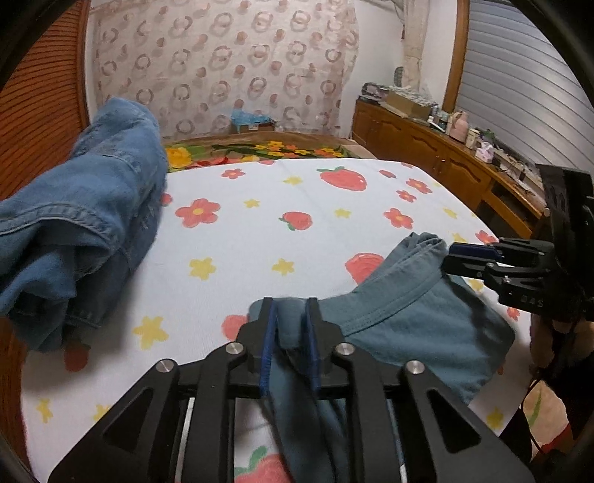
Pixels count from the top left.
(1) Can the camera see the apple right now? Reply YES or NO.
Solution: NO
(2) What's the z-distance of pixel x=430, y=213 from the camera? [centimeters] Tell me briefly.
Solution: About 30.2 cm from the camera.
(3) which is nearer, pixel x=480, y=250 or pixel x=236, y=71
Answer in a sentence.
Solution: Pixel x=480, y=250 sits closer.
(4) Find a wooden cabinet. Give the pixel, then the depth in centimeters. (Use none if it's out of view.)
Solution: x=427, y=149, 124.4 cm
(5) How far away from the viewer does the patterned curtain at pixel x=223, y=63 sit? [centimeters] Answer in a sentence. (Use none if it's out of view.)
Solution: The depth is 128.4 cm.
